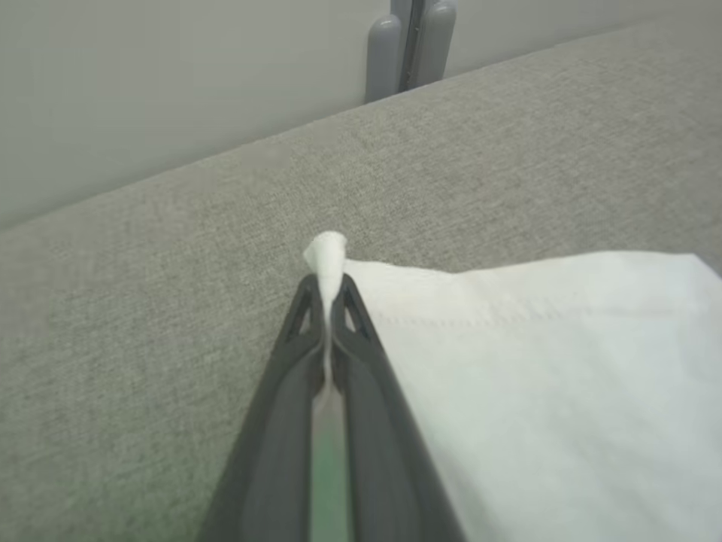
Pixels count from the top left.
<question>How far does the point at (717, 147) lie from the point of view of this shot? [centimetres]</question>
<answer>Maybe 14.3 cm.</answer>
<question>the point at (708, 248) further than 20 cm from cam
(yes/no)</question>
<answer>no</answer>
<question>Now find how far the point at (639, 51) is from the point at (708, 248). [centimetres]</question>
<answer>Estimated: 12.3 cm.</answer>
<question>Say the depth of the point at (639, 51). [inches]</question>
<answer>Estimated at 7.3 in.</answer>
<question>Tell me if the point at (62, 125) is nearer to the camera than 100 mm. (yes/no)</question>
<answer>no</answer>
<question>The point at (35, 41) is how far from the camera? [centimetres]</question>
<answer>The camera is 29.1 cm from the point at (35, 41).</answer>
